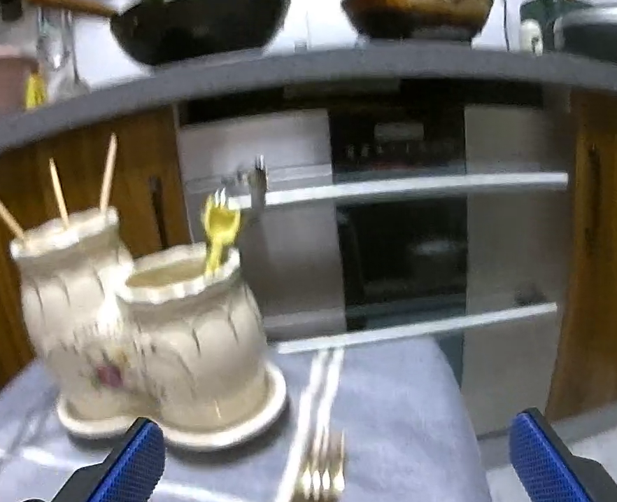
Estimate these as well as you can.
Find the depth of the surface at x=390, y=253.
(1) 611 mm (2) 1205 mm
1
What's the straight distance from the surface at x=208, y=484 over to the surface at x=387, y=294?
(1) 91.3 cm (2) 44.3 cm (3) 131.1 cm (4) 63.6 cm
2
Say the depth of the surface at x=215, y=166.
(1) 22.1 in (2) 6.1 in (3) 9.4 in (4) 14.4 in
1
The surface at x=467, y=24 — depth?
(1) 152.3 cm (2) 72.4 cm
2
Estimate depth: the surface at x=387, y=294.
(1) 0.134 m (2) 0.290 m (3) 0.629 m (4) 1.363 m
3
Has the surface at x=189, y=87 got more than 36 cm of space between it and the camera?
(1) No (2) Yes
2
